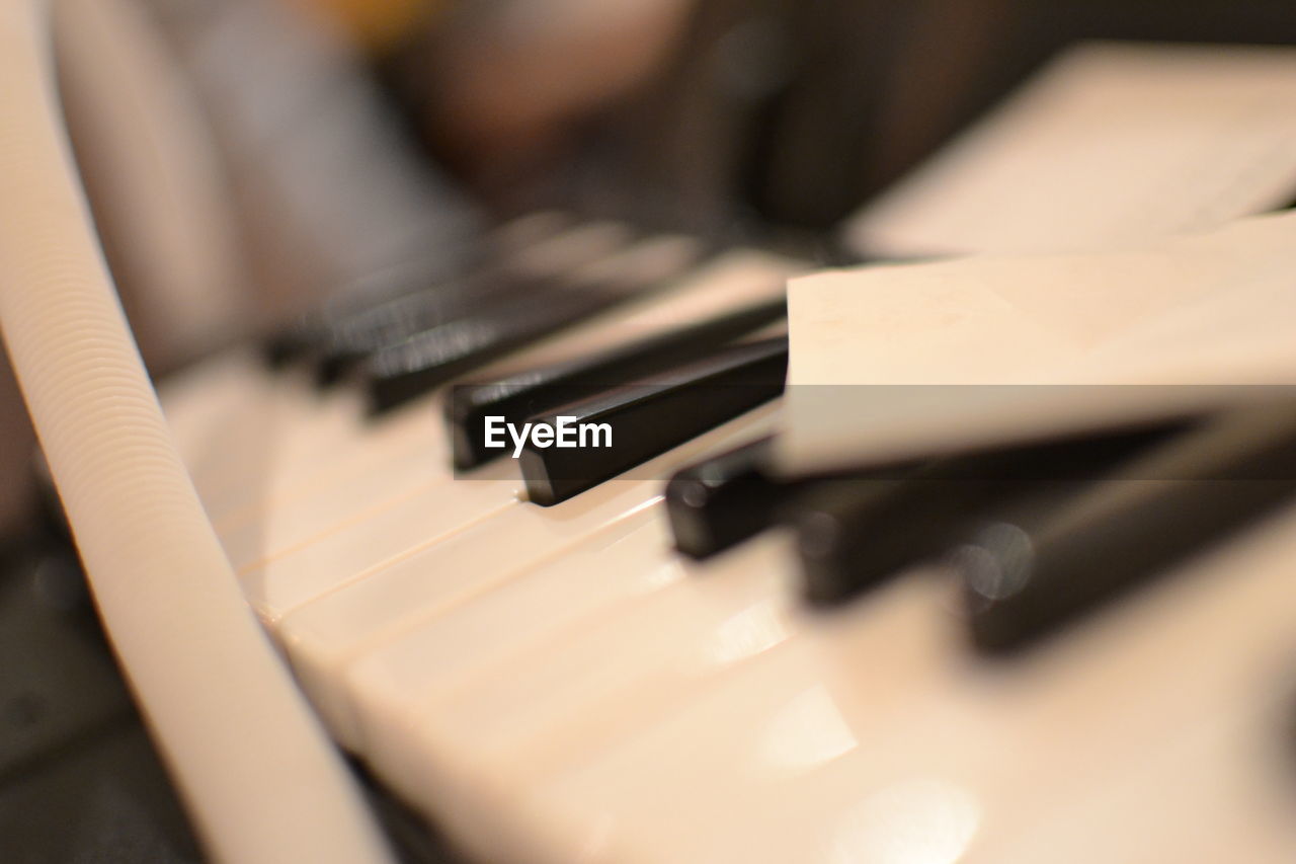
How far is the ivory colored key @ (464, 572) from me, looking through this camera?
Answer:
Roughly 0.169 m
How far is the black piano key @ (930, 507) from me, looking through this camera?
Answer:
Roughly 0.143 m
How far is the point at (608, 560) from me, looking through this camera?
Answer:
Roughly 0.163 m
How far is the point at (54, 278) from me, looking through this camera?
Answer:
Roughly 0.167 m
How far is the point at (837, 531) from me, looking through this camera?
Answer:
Roughly 0.140 m
